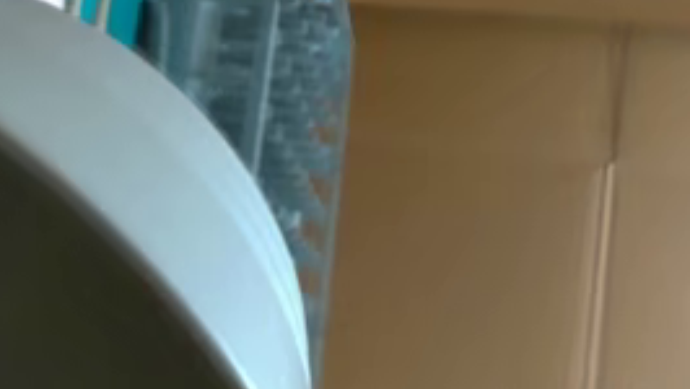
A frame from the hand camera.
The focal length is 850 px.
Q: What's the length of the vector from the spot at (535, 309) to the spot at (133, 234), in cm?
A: 108.7 cm
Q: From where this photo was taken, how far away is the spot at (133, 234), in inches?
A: 2.7 in
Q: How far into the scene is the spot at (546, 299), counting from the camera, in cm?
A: 111.3 cm
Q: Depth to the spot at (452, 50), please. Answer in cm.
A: 116.7 cm
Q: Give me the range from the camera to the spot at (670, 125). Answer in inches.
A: 44.2 in
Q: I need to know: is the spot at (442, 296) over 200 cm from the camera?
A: nope
